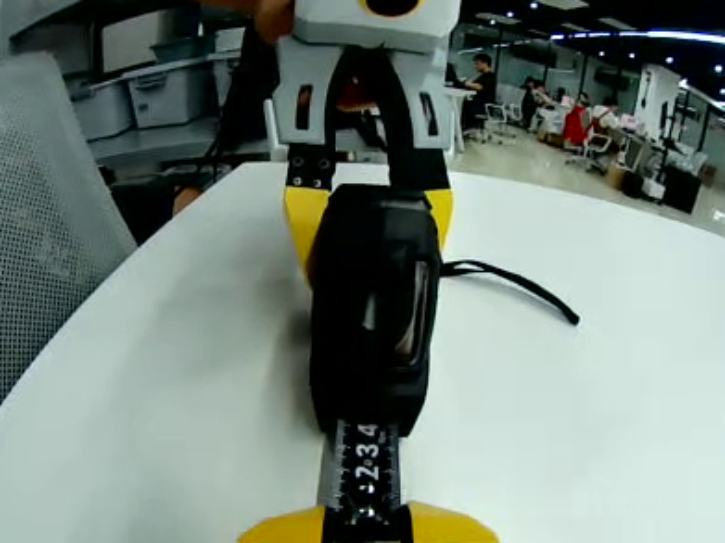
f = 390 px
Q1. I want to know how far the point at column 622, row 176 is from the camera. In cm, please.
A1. Close to 357.8 centimeters.

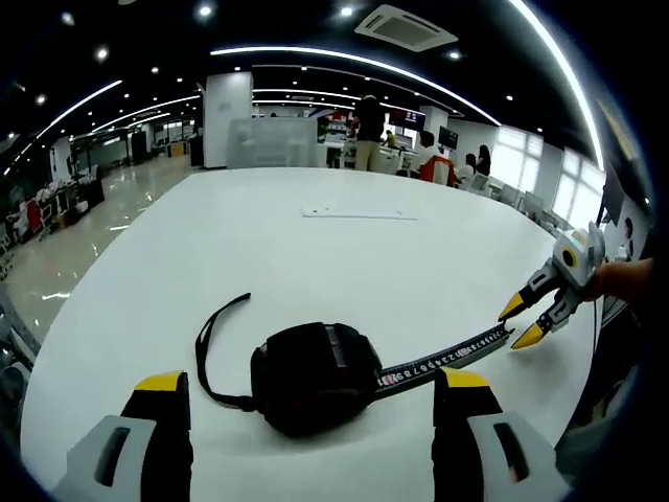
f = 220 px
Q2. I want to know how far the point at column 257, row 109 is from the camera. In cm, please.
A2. Close to 471.9 centimeters.

